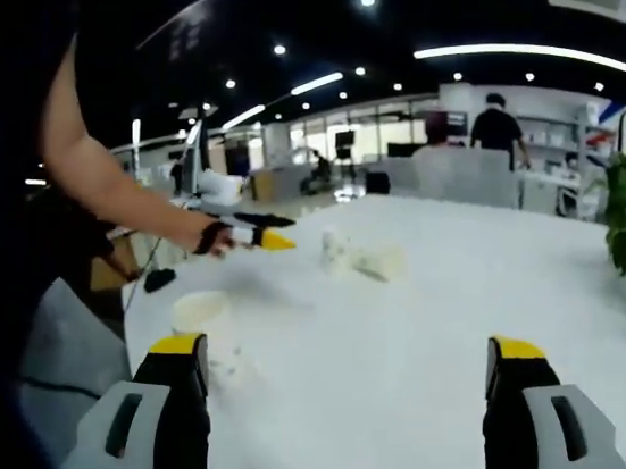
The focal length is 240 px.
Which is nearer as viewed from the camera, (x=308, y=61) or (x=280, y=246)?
(x=280, y=246)

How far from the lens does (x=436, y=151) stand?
1.010 m

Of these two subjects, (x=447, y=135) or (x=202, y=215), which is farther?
(x=447, y=135)

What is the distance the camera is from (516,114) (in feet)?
9.563

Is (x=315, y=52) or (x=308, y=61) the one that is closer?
(x=315, y=52)

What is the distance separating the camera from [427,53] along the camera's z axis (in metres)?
2.490

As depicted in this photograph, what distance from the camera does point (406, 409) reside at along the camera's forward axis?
0.590ft

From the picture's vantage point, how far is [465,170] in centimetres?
92.3

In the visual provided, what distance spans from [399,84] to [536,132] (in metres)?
3.122

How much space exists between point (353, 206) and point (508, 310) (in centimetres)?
83.7

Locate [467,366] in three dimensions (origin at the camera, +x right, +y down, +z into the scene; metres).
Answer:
(0.173, 0.156, 0.206)

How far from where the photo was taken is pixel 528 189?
1.728 m

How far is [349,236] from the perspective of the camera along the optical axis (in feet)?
2.249

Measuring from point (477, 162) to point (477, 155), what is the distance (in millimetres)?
39

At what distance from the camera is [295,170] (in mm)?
5558

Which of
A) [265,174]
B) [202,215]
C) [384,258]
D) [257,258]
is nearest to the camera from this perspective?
[202,215]

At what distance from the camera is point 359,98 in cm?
533.2

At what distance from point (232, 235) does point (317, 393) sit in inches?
10.18

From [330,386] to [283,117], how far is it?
663.5cm

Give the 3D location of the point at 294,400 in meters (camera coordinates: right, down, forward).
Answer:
(-0.026, 0.178, 0.216)

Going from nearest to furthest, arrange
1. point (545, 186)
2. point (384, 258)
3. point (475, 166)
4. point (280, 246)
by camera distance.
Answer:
point (280, 246), point (384, 258), point (475, 166), point (545, 186)

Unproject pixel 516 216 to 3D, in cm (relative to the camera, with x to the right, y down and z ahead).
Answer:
(75.3, -6.9, 66.2)

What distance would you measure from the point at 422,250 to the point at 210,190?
1.545 feet
